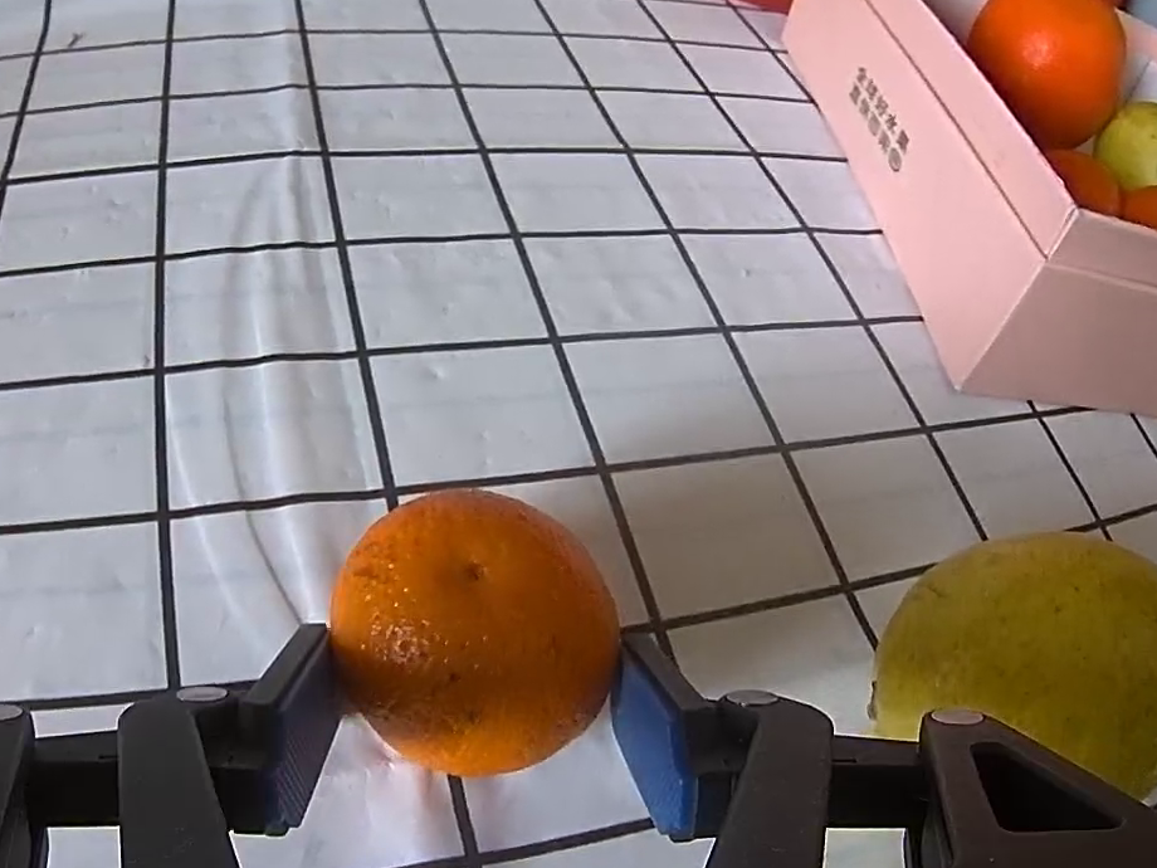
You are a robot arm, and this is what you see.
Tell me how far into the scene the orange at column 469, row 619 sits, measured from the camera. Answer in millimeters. The orange at column 469, row 619 sits about 128 mm away.
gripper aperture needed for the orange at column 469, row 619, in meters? roughly 0.04 m
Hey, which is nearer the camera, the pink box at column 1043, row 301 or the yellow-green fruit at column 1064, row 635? The yellow-green fruit is closer to the camera.
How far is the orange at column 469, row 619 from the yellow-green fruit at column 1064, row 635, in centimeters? Around 10 cm, point to point.
